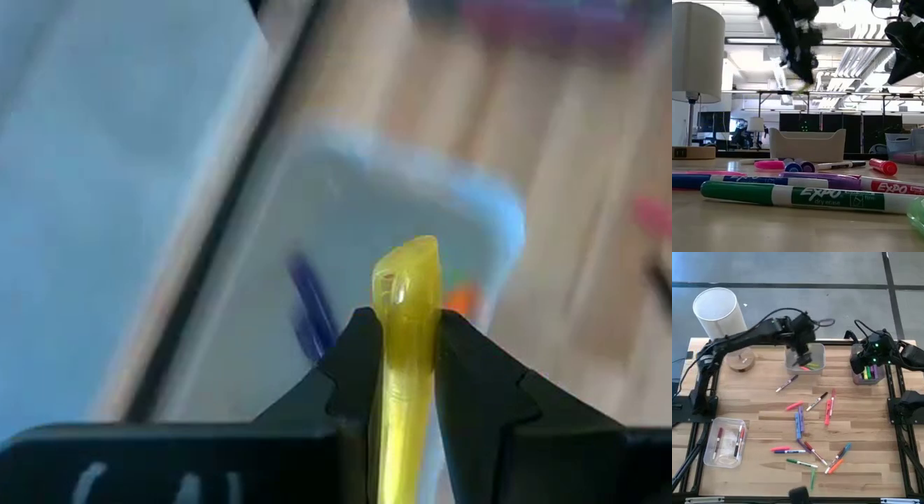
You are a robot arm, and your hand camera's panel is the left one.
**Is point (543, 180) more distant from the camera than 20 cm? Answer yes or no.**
Yes

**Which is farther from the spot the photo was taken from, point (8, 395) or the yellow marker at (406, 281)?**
Point (8, 395)

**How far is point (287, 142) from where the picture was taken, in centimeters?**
About 34.2 cm

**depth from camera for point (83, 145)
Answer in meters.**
About 0.392 m

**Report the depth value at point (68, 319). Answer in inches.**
About 14.3 in

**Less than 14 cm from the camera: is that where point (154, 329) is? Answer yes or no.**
No

